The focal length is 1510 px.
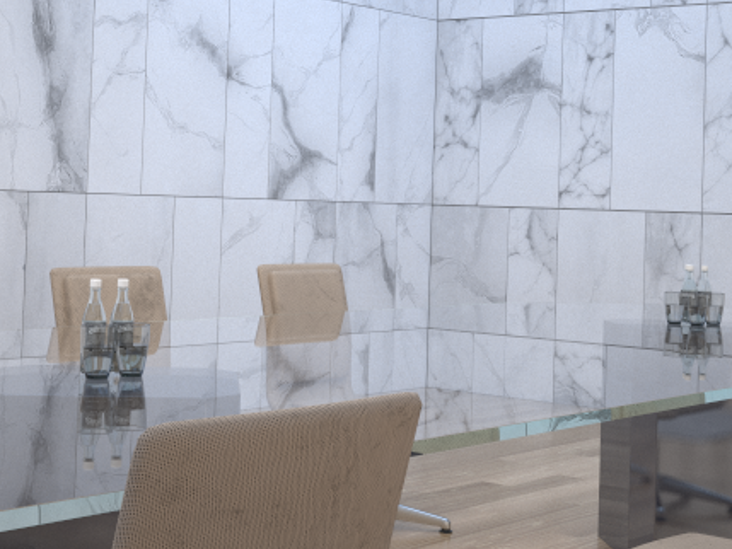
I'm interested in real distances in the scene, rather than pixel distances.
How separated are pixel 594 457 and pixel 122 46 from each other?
3259 millimetres

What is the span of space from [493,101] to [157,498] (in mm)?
8385

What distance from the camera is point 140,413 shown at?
2.86 metres

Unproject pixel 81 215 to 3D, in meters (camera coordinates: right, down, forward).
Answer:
(-1.47, -0.31, 7.87)

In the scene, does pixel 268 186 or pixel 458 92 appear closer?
pixel 268 186

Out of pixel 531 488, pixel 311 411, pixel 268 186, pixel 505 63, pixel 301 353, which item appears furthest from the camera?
pixel 505 63

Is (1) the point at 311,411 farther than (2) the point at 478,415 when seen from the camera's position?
No

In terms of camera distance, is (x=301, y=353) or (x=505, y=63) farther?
(x=505, y=63)

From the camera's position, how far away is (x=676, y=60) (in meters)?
9.03

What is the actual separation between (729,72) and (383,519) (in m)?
7.28

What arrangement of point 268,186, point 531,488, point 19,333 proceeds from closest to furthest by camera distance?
1. point 19,333
2. point 531,488
3. point 268,186

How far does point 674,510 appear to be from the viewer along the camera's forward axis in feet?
17.7

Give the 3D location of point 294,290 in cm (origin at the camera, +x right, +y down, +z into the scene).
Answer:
(-28, 6, 593)

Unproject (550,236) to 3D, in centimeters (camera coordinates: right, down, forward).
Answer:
(117, -25, 962)

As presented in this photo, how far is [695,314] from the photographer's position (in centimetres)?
550

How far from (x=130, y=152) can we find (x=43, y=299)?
939mm

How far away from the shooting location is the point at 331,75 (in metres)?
9.34

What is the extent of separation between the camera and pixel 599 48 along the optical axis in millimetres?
9360

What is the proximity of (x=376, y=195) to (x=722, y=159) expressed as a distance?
2.22m

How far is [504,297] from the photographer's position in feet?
32.3

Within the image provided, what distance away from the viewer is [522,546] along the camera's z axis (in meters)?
5.66

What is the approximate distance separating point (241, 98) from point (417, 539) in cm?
372

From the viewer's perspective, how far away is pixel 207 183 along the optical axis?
855cm
